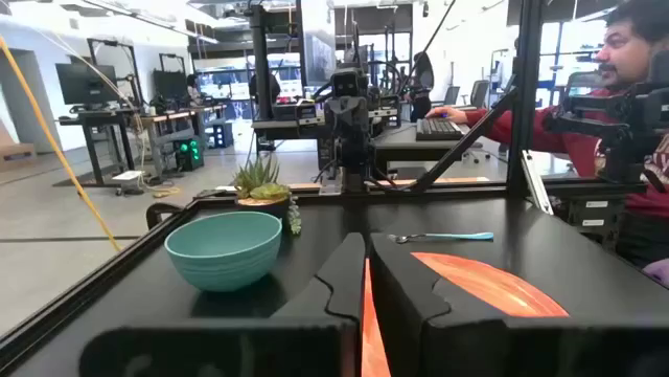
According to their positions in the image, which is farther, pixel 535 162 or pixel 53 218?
pixel 53 218

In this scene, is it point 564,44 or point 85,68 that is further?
point 564,44

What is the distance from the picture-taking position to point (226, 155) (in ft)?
17.083

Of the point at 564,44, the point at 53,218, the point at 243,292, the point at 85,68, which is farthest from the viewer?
the point at 564,44

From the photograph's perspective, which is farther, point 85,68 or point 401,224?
point 85,68

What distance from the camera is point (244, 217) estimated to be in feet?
1.705

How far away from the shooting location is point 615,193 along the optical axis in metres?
0.739

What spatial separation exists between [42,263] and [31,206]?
5.599 ft

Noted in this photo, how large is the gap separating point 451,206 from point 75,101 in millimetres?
4288

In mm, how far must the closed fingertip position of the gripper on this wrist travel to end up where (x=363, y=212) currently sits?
593

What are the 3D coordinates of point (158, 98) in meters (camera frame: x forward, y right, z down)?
(4.290, -2.284, -1.181)

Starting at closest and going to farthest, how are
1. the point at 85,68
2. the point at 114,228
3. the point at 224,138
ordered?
the point at 114,228 < the point at 85,68 < the point at 224,138

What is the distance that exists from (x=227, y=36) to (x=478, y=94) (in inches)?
144.13

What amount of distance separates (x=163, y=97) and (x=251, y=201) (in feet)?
14.974

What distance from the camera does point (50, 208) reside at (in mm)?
3456

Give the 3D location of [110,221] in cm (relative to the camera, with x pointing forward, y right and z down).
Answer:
(305.3, -206.6, 27.1)

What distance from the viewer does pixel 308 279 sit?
46.7 centimetres

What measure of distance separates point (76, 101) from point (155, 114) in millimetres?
799

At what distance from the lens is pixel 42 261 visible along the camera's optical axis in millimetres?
2396

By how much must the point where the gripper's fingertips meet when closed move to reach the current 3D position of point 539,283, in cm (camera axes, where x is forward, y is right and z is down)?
(31.3, 24.5, 9.6)

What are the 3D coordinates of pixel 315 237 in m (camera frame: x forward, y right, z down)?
(0.594, -0.039, 0.080)

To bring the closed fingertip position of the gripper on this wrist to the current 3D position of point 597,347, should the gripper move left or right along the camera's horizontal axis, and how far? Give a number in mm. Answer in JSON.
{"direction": "right", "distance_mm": 18}

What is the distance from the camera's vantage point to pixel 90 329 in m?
0.384

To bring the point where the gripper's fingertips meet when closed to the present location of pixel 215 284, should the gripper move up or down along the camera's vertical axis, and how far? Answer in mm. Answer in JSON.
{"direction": "down", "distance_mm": 94}

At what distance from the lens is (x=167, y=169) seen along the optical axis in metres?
4.491

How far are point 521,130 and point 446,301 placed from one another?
2.512 feet

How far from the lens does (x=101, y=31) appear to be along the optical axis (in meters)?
4.302
